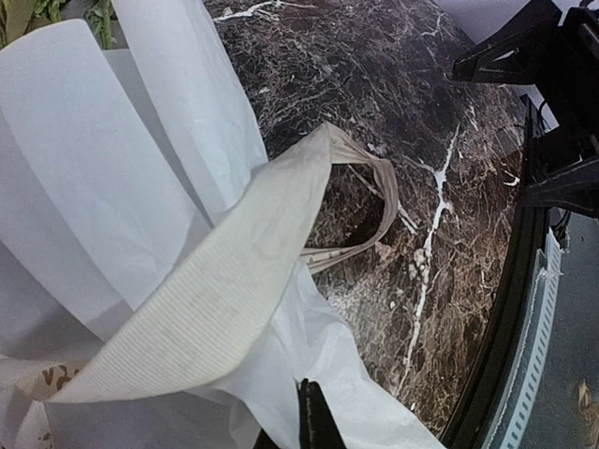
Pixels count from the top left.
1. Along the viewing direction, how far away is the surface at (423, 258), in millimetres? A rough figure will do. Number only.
216
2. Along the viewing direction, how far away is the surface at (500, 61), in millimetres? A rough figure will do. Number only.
155
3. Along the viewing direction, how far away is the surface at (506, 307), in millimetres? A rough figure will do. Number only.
247
